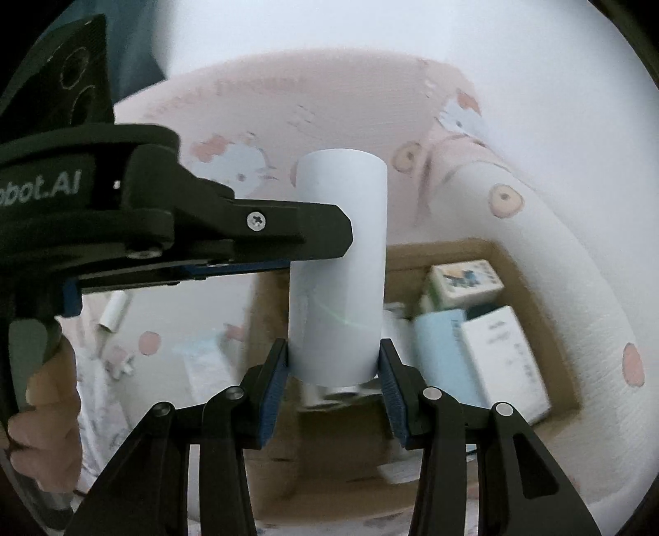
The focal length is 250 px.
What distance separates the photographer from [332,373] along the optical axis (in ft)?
0.336

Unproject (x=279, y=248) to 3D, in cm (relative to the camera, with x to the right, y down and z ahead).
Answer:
(-1.5, -0.8, 7.7)

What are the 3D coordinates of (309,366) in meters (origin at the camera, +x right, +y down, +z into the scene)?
(-0.008, 0.040, 0.105)

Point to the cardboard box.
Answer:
(527,307)

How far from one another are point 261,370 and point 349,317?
42 mm

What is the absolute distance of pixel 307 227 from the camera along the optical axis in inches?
3.21

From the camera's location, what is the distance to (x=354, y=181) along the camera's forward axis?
3.95 inches

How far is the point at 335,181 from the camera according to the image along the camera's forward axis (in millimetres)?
100

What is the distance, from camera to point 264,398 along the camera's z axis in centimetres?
7.8

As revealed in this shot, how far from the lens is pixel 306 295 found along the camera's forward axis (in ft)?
0.347

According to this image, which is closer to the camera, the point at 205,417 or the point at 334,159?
the point at 205,417

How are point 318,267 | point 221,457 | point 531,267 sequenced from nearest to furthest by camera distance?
point 221,457, point 318,267, point 531,267

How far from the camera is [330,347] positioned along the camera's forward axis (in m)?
0.102

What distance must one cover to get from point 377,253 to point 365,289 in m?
0.017

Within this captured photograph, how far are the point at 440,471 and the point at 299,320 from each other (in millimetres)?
81

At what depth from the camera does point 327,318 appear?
0.336ft

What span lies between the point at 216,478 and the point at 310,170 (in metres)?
0.114

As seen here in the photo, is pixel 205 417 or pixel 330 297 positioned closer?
pixel 205 417
